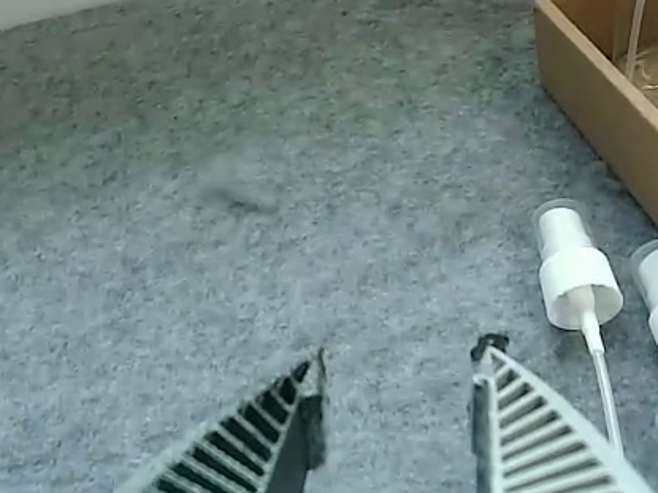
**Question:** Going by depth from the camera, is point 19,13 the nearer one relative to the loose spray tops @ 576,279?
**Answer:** No.

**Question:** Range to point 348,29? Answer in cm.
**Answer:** 36.2 centimetres, roughly.

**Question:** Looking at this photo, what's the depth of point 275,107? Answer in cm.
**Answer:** About 33.7 centimetres from the camera.

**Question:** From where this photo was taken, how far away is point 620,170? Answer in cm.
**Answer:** I'd estimate 25.4 centimetres.

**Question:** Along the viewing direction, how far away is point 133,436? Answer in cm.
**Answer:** Around 24.3 centimetres.

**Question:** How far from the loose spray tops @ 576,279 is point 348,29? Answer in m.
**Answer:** About 0.198 metres, straight-line.

